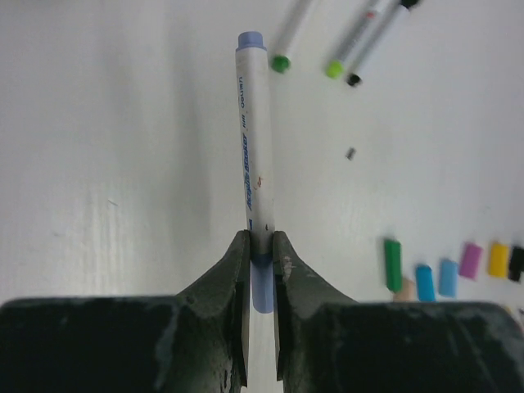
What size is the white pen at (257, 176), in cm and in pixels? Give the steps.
Actual size ≈ 12.1 cm
Edge pixels: (250, 32), (265, 313)
Size in pixels = √((265 − 250)² + (313 − 32)²) = 281 px
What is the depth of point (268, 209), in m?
0.14
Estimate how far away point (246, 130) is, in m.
0.13
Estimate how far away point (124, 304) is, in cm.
3.4
